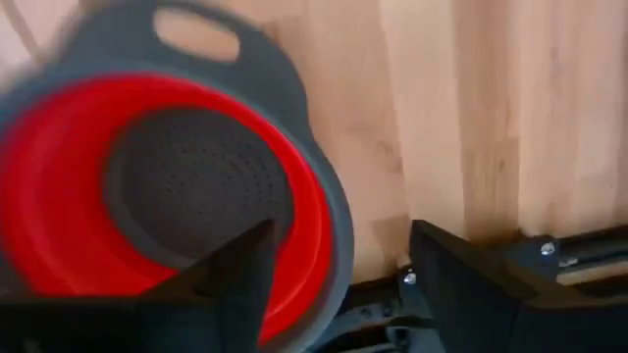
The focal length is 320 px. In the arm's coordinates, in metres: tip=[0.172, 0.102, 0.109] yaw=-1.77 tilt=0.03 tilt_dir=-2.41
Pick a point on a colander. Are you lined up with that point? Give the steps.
Colander: pixel (168, 186)
Going straight down, the gripper lands at: (334, 181)
Error right in the image ≈ -0.103 m
Error up in the image ≈ -0.024 m
Image right, in the arm's axes = (cos(yaw), sin(yaw)) = (cos(-1.77), sin(-1.77)) = (-0.198, -0.980)
Image up, in the arm's axes = (-sin(yaw), cos(yaw)) = (0.980, -0.198)
Move = error right · image right + error up · image up = -0.103 · (-0.198, -0.980) + (-0.024) · (0.980, -0.198) = (-0.003, 0.106) m
Goal = tip + move = (0.172, 0.102) + (-0.003, 0.106) = (0.169, 0.208) m
Distance to move = √((-0.003)² + 0.106²) = 0.106 m
Lined up (within 0.02 m)? 0.106 ≥ 0.02, so no
